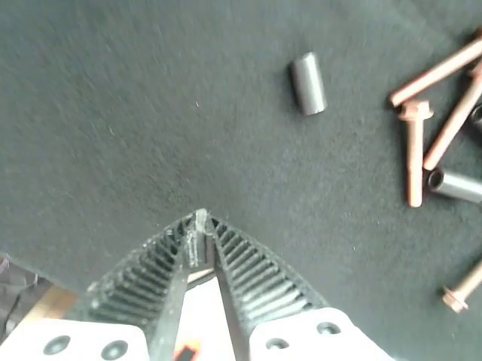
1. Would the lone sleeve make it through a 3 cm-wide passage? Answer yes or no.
Yes.
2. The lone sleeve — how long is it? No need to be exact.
Probably 4 cm.
